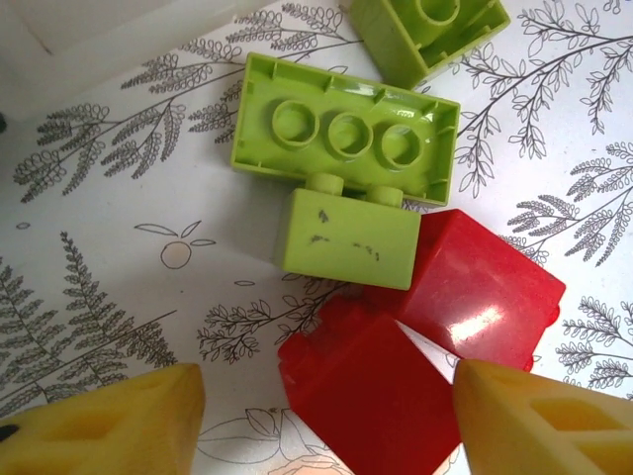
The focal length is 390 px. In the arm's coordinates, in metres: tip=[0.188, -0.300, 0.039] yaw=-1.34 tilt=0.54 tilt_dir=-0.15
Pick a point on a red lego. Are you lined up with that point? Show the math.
Red lego: at (361, 385)
Where the gripper would land: (327, 379)
Error right in the picture ~ 0.007 m
Error up in the picture ~ 0.000 m
Picture right, in the arm's axes = (cos(yaw), sin(yaw)) = (cos(-1.34), sin(-1.34)) = (0.229, -0.973)
Picture up, in the arm's axes = (-sin(yaw), cos(yaw)) = (0.973, 0.229)
Move = error right * picture right + error up * picture up = 0.007 * (0.229, -0.973) + 0.000 * (0.973, 0.229) = (0.002, -0.007) m
New position = tip + move = (0.188, -0.300) + (0.002, -0.007) = (0.190, -0.307) m
Distance to move = sqrt(0.002**2 + (-0.007)**2) = 0.007 m
Lined up (within 0.02 m)? 0.007 < 0.02, so yes
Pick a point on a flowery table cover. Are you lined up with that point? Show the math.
Flowery table cover: at (136, 269)
Where the gripper would land: (327, 379)
Error right in the picture ~ -0.049 m
Error up in the picture ~ 0.028 m
Picture right, in the arm's axes = (cos(yaw), sin(yaw)) = (cos(-1.34), sin(-1.34)) = (0.229, -0.973)
Picture up, in the arm's axes = (-sin(yaw), cos(yaw)) = (0.973, 0.229)
Move = error right * picture right + error up * picture up = -0.049 * (0.229, -0.973) + 0.028 * (0.973, 0.229) = (0.016, 0.054) m
New position = tip + move = (0.188, -0.300) + (0.016, 0.054) = (0.204, -0.246) m
Distance to move = sqrt(0.016**2 + 0.054**2) = 0.056 m
Lined up (within 0.02 m)? 0.056 >= 0.02, so no
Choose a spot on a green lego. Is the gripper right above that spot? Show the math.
Green lego: at (334, 237)
Where the gripper would land: (327, 379)
Error right in the picture ~ 0.001 m
Error up in the picture ~ 0.035 m
Picture right, in the arm's axes = (cos(yaw), sin(yaw)) = (cos(-1.34), sin(-1.34)) = (0.229, -0.973)
Picture up, in the arm's axes = (-sin(yaw), cos(yaw)) = (0.973, 0.229)
Move = error right * picture right + error up * picture up = 0.001 * (0.229, -0.973) + 0.035 * (0.973, 0.229) = (0.034, 0.007) m
New position = tip + move = (0.188, -0.300) + (0.034, 0.007) = (0.222, -0.293) m
Distance to move = sqrt(0.034**2 + 0.007**2) = 0.035 m
Lined up (within 0.02 m)? 0.035 >= 0.02, so no
